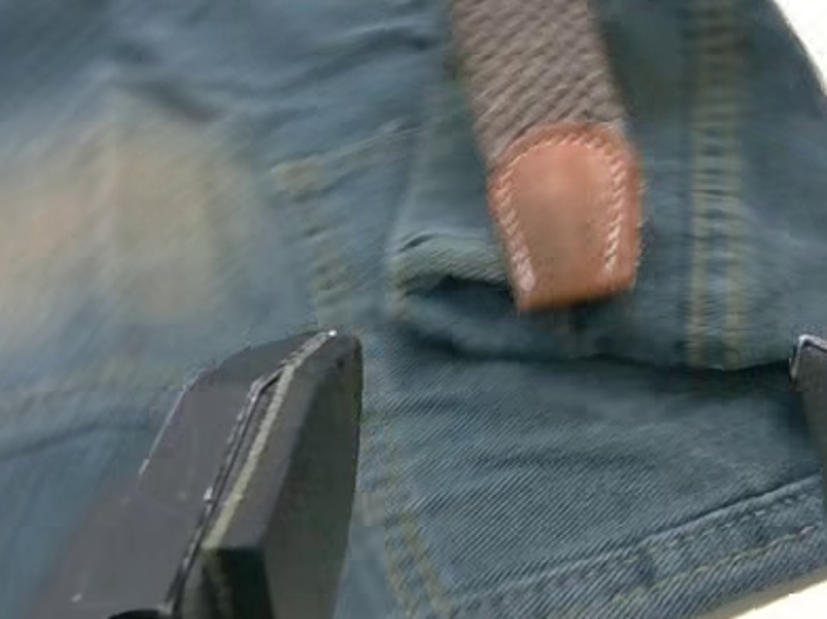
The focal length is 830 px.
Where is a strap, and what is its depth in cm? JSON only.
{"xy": [550, 121], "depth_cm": 19.5}
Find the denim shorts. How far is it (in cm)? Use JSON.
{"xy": [163, 137], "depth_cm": 24.5}
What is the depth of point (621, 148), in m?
0.189
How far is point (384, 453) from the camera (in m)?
0.176
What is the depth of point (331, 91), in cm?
25.9
